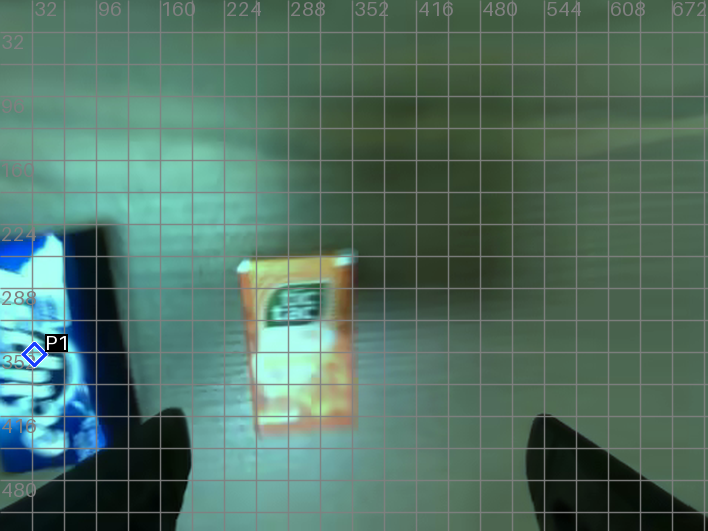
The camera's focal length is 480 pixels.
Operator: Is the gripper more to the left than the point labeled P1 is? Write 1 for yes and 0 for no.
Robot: 0
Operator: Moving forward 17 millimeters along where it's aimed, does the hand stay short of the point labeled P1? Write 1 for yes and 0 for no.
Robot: 1
